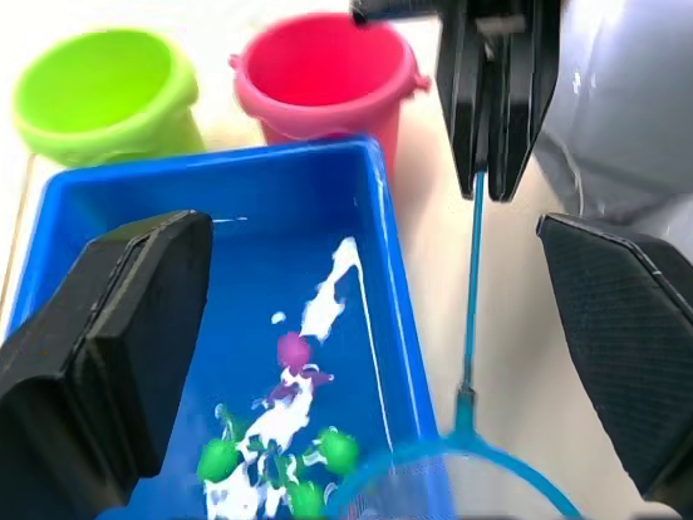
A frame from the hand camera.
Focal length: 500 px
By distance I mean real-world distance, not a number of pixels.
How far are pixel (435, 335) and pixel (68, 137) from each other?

It's about 0.237 meters.

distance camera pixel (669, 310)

0.065 meters, roughly.

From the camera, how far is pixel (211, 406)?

Depth: 0.270 meters.

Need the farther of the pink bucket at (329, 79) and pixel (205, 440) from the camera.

The pink bucket at (329, 79) is the more distant one.

